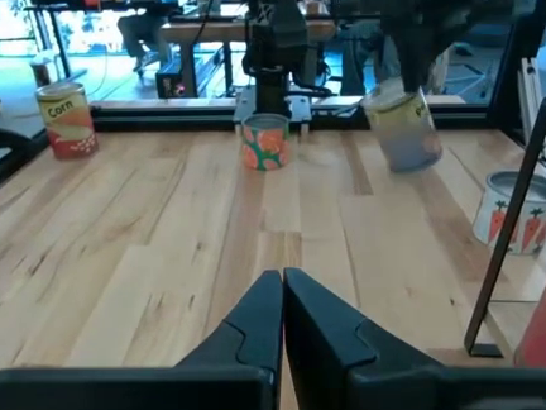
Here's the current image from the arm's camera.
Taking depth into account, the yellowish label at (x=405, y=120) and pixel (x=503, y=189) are 13.8 cm apart.
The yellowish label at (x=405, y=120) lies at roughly 48.1 cm from the camera.
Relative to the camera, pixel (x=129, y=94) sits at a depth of 331.4 cm.
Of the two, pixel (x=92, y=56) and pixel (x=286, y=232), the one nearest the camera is pixel (x=286, y=232).
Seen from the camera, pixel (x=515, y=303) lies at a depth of 27.6 cm.
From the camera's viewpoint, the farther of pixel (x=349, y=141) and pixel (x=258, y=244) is pixel (x=349, y=141).
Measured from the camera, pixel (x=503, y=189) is 38.6 cm away.
